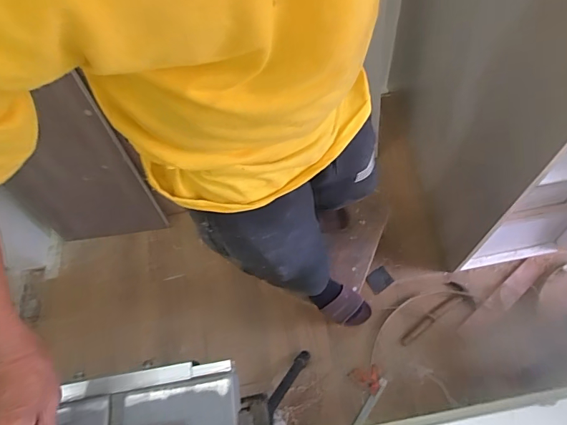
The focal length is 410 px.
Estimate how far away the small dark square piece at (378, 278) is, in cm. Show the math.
Edge pixels: (368, 288), (389, 272)
Physical size ≈ 9.0 cm
Size in pixels = sqrt((389 - 368)^2 + (288 - 272)^2) = 26 px
Distance from the camera = focal length * physical size / size in pixels = 410 * 9.0 / 26 = 141.9 cm
